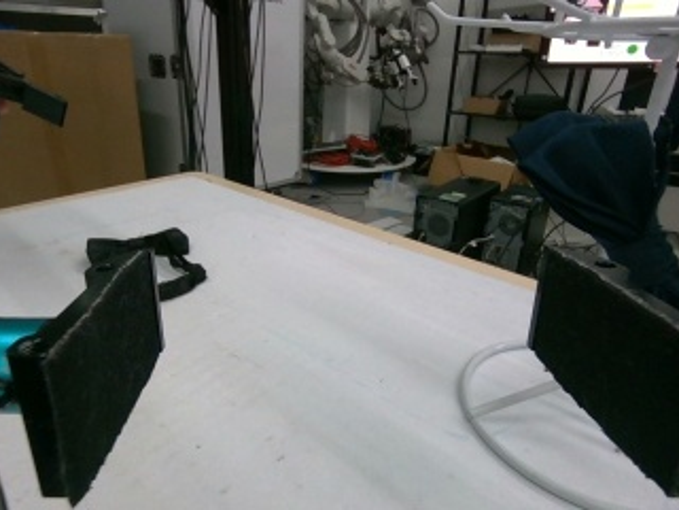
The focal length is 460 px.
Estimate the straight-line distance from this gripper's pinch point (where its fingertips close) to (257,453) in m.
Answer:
0.17

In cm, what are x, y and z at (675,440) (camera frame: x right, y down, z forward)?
(4.7, 2.6, 6.9)

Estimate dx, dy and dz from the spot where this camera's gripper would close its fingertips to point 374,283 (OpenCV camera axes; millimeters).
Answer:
(32, 20, 309)

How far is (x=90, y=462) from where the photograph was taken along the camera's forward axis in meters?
0.07

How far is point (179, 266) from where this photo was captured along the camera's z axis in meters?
0.42

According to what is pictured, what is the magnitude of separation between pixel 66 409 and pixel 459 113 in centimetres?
334.9

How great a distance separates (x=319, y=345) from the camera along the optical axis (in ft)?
1.08

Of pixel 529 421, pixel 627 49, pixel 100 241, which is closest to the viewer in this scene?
pixel 529 421

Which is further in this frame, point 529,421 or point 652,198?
point 529,421

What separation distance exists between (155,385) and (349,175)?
120.45 inches

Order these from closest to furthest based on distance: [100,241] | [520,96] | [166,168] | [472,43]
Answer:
[100,241] < [166,168] < [520,96] < [472,43]

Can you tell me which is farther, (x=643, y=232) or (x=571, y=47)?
(x=571, y=47)

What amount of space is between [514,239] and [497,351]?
4.939 feet

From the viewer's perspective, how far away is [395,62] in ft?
9.97

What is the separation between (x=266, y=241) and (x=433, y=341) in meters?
0.23

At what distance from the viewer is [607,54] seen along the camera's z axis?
1.47 metres

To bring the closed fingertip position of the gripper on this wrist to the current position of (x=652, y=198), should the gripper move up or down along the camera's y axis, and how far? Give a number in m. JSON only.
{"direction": "up", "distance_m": 0.025}

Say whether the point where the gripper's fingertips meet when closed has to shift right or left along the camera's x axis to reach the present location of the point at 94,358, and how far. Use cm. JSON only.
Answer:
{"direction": "left", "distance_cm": 3.6}

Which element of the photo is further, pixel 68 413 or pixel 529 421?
pixel 529 421

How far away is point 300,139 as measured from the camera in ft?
9.13

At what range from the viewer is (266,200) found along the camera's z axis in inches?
27.16

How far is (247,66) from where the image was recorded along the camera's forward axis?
143.4cm

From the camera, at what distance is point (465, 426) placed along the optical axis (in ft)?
0.88

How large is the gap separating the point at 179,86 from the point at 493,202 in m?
1.53

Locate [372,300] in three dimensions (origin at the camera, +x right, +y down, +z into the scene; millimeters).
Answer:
(26, 38, 392)

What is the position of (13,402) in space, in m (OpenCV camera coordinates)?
(-0.047, 0.021, 0.062)

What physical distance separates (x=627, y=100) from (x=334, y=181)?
6.163ft
